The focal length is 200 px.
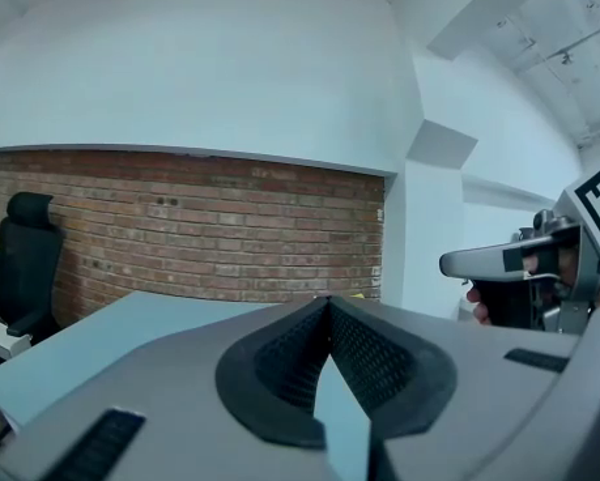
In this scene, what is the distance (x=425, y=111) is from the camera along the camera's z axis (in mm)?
624

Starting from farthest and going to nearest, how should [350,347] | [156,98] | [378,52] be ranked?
[378,52] → [156,98] → [350,347]

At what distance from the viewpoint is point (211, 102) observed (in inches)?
27.55

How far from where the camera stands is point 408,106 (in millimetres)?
711

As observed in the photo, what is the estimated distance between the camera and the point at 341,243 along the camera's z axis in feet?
3.24

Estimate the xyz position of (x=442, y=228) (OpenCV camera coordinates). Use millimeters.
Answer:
(721, -38, 857)

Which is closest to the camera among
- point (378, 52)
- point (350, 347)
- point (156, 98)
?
point (350, 347)

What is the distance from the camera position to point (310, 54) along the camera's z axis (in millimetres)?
730

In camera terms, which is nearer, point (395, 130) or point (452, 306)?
point (395, 130)

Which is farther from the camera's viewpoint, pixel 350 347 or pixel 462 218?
pixel 462 218

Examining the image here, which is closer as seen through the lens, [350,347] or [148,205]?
[350,347]

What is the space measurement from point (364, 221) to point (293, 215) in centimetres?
37.3

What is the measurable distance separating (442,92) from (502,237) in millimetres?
1419

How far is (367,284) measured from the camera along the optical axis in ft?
3.38

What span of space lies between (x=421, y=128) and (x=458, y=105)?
325mm

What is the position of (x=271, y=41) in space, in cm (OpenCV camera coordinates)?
(-18.2, -99.4, 69.3)

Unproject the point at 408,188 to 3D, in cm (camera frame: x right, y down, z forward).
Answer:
(50.7, -22.9, 81.3)

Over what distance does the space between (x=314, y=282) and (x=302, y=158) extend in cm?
59.3

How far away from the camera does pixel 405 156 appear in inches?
31.08

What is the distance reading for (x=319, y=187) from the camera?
94.5cm

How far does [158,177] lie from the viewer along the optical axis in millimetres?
823

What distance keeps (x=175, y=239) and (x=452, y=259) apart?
101.1cm

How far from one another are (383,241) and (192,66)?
1325 mm
